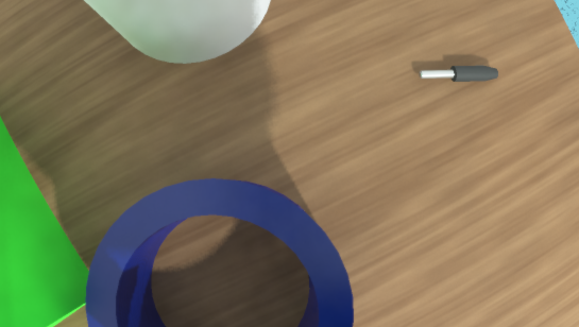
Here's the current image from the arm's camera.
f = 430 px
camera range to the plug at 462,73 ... 8 in
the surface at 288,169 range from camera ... 8 in
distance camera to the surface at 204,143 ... 8 in
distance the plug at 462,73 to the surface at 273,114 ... 4 in
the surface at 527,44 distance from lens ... 8 in
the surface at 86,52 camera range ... 8 in
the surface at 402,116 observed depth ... 8 in
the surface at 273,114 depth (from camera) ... 8 in
